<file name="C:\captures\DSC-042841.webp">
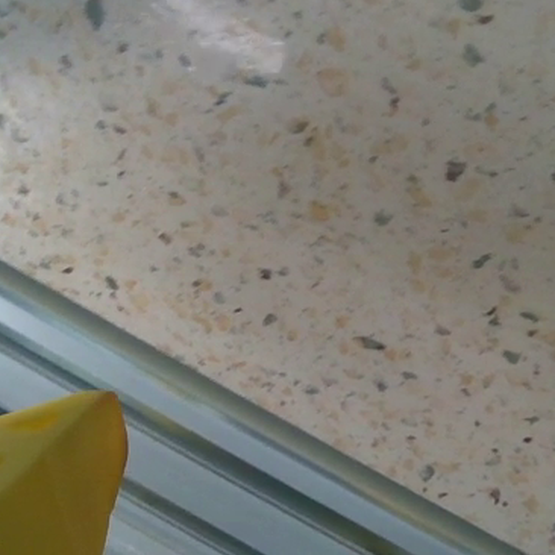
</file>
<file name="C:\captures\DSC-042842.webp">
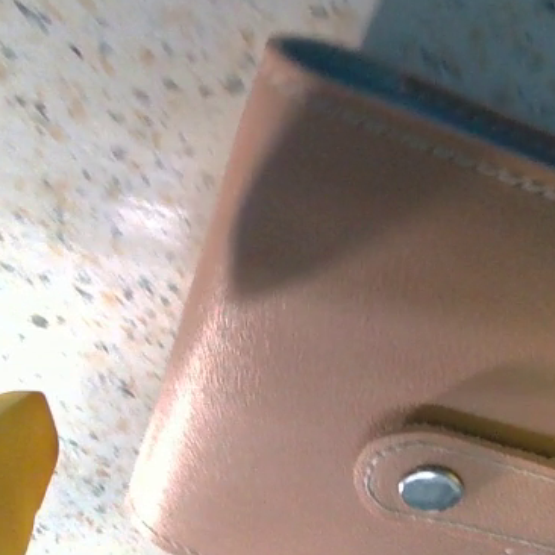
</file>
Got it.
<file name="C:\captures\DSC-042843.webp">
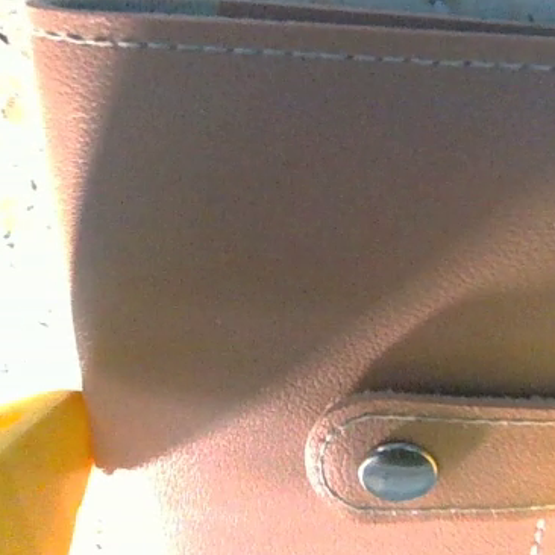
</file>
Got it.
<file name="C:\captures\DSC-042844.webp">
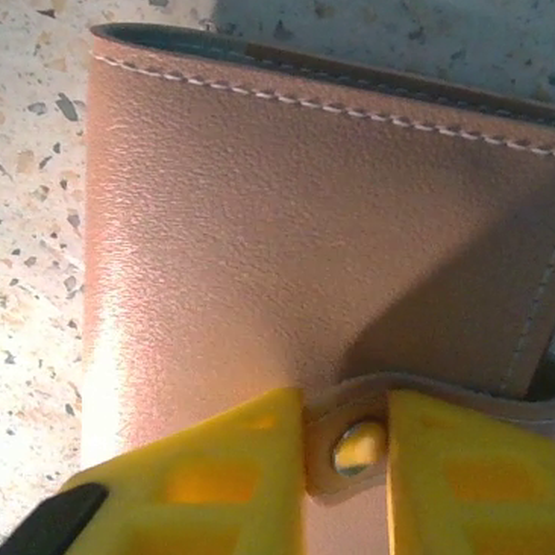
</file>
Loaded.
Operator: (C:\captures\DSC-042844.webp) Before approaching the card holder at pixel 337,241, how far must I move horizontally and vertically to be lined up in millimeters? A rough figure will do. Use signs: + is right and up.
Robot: -2, 31
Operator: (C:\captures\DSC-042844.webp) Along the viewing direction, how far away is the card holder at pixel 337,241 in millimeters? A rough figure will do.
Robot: 82
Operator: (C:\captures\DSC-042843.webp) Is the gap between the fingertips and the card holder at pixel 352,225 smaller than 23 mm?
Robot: No
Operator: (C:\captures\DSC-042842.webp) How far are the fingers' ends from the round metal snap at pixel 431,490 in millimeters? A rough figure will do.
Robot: 17
